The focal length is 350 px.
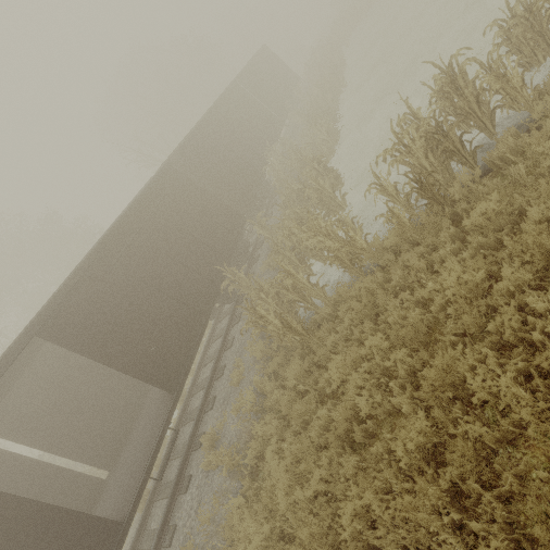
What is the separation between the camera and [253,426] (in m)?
8.26

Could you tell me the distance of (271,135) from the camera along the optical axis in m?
19.8

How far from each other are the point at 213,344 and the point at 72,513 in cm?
680

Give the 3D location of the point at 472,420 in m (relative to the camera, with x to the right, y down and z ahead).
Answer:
(2.43, 1.79, 4.09)

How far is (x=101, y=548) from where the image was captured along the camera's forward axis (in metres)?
6.70

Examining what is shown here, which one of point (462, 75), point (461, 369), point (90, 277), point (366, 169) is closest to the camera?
point (461, 369)

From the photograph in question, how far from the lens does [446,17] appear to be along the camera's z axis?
48.0 ft

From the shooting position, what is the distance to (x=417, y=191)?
6334 mm

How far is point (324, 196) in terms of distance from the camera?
11.3 m

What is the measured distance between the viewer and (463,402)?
177 inches

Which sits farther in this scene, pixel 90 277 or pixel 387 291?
pixel 90 277

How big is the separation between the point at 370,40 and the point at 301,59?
29472 mm

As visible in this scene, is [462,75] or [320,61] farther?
[320,61]

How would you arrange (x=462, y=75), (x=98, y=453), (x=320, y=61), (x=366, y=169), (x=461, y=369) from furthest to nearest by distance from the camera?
1. (x=320, y=61)
2. (x=366, y=169)
3. (x=98, y=453)
4. (x=462, y=75)
5. (x=461, y=369)

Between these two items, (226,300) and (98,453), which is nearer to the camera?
(98,453)

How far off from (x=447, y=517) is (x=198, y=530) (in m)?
5.74

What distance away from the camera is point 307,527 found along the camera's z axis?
15.3 ft

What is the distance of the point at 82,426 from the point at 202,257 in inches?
242

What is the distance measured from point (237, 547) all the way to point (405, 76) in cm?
1715

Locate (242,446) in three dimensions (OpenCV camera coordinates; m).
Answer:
(-0.72, 3.94, 7.99)

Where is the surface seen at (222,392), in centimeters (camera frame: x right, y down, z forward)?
(-147, 335, 991)

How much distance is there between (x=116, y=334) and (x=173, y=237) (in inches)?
154
